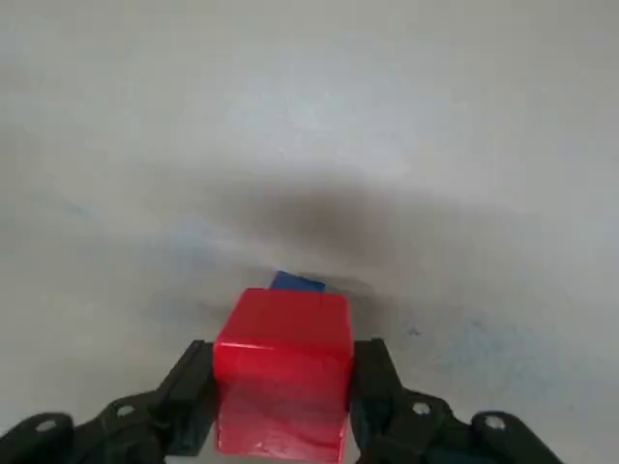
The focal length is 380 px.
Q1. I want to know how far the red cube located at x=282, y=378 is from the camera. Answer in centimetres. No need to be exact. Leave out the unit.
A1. 12

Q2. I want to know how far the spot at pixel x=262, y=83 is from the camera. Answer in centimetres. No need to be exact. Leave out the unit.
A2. 22

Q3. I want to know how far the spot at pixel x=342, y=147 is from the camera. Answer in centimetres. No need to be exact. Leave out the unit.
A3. 22

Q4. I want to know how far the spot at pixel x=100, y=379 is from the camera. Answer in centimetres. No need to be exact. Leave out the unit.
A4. 25

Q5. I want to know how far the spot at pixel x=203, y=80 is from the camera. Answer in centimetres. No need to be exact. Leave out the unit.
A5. 22

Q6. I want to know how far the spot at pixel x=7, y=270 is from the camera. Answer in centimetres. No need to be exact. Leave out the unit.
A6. 24

